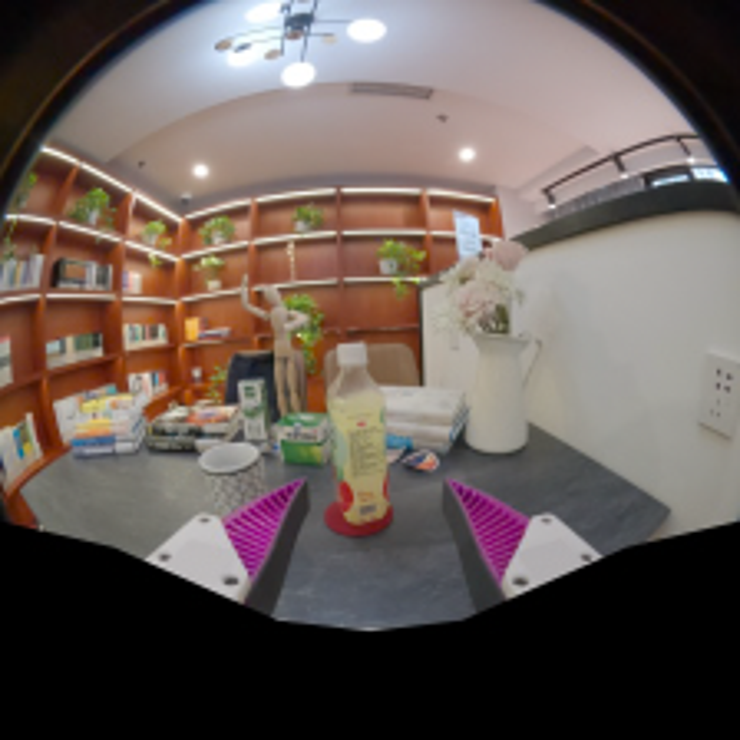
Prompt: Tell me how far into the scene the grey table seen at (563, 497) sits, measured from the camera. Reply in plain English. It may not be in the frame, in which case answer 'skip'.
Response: The depth is 30 cm.

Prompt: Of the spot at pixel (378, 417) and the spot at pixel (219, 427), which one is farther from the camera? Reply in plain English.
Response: The spot at pixel (219, 427) sits farther back.

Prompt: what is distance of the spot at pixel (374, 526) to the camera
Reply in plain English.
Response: I'd estimate 31 cm.

